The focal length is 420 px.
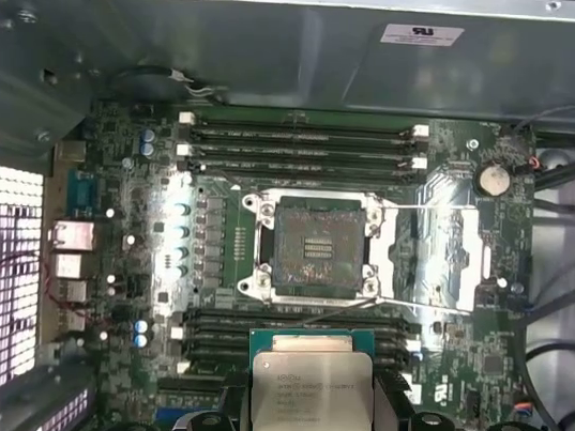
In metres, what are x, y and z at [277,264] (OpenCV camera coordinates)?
(-0.006, 0.032, 0.278)

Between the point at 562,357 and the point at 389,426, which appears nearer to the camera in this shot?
the point at 389,426

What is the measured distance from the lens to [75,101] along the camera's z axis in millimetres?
223

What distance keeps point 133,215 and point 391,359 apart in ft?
0.641

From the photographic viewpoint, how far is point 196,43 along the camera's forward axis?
0.620 feet

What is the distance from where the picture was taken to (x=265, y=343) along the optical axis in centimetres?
14.8

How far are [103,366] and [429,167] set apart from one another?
0.256 m

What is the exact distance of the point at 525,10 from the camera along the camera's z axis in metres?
0.135

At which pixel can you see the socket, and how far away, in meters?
[317, 247], 0.279 meters

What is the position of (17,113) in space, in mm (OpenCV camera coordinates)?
(-121, -46, 190)

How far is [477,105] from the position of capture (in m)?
0.261

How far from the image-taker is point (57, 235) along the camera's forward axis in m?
0.252

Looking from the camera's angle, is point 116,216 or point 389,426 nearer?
point 389,426

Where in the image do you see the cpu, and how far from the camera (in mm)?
[313, 397], 145 mm

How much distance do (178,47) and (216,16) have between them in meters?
0.053

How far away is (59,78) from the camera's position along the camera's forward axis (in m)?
0.204

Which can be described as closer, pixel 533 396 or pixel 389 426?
pixel 389 426

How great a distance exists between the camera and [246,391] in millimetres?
136

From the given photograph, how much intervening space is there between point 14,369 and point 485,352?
0.940 feet
